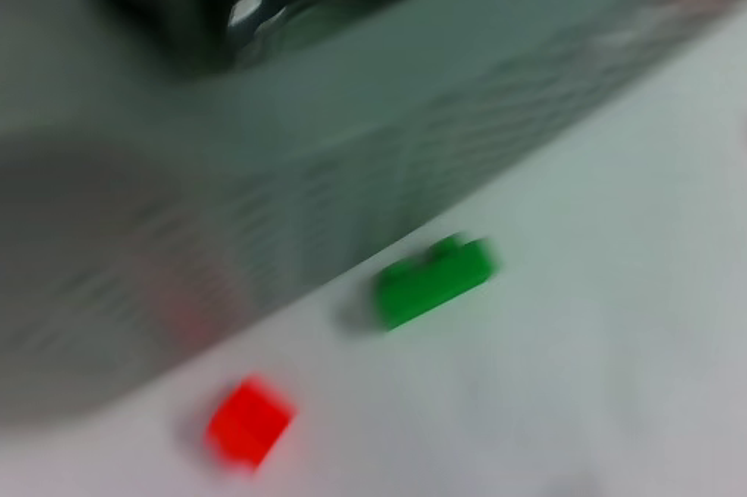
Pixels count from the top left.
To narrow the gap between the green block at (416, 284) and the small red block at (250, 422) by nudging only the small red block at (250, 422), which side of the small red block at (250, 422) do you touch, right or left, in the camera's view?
left

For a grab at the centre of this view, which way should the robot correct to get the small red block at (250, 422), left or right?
left

